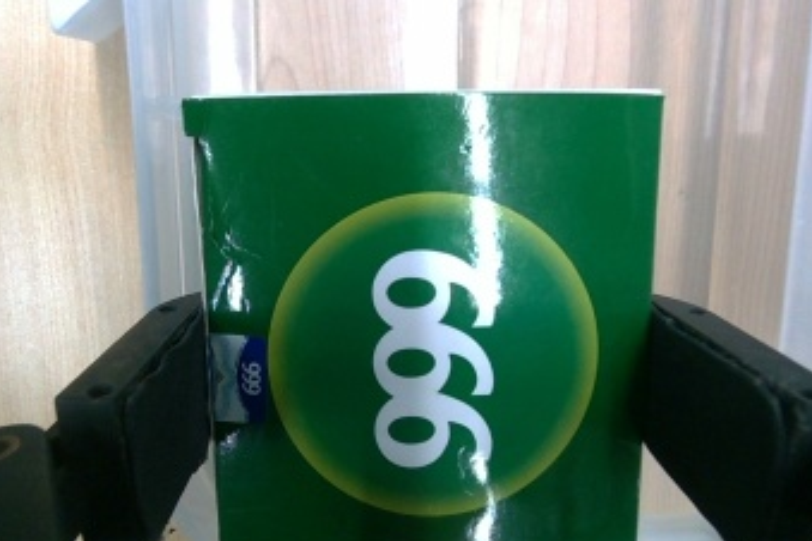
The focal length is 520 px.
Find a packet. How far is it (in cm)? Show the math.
Location: (427, 221)
Opposite edges: (211, 333), (645, 333)
Span in the image = 645 - 211 = 434 px
Physical span ~ 7.0 cm
Depth = focal length * physical span / span in the image = 520 * 7.0 / 434 = 8.4 cm
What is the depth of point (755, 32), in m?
0.194
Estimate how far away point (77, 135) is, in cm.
18.7
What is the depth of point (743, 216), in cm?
20.3
